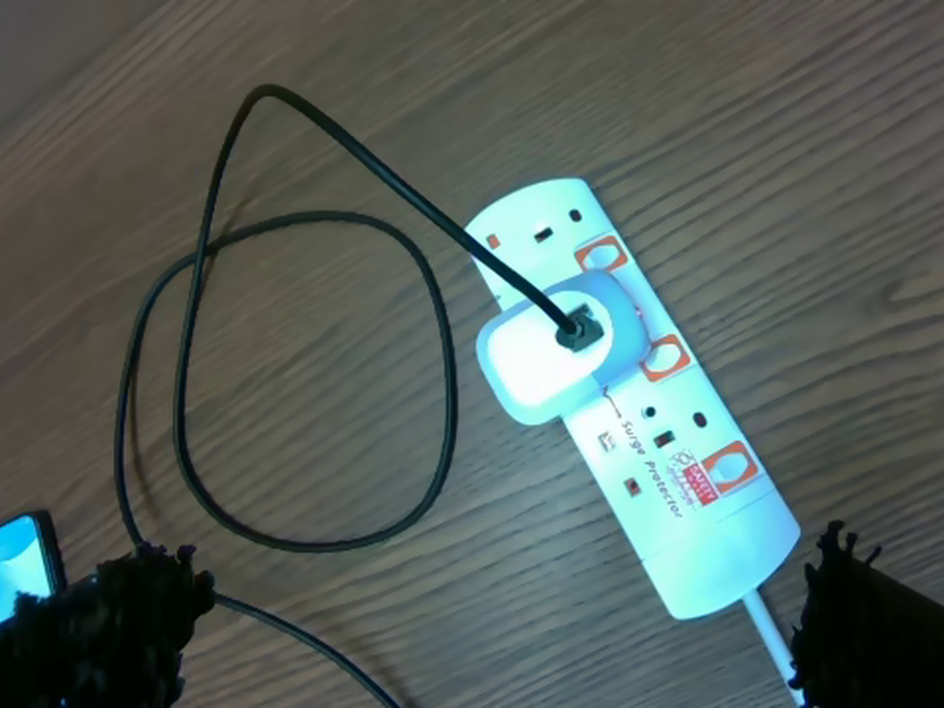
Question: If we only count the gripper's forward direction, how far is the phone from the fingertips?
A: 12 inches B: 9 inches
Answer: B

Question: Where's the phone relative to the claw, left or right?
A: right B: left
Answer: B

